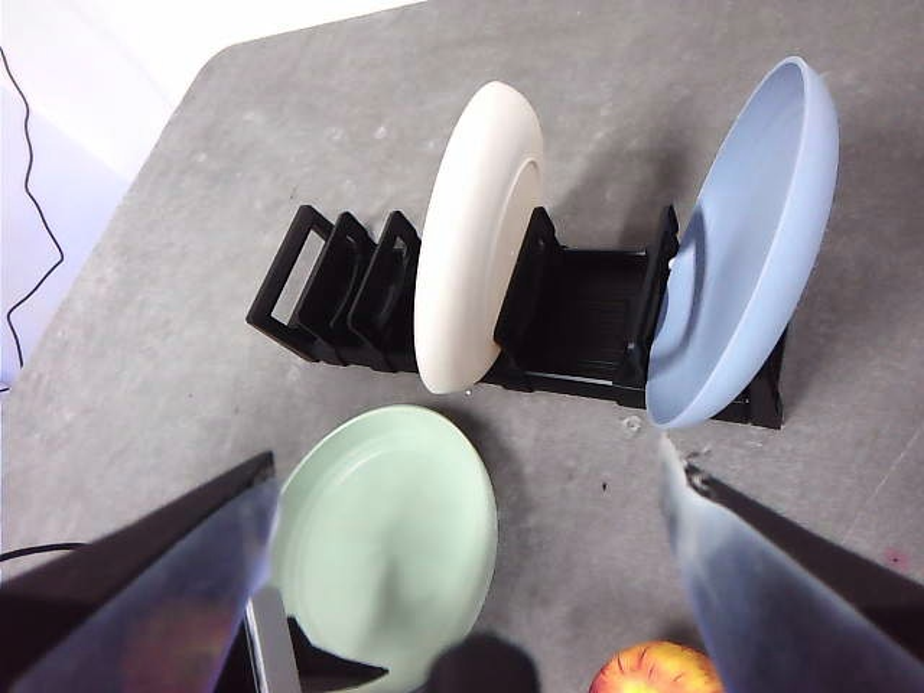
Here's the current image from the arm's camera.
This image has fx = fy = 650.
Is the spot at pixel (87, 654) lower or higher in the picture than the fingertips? lower
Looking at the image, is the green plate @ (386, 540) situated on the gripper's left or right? left
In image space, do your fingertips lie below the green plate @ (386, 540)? no
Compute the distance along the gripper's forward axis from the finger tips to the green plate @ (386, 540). approximately 27.2 cm
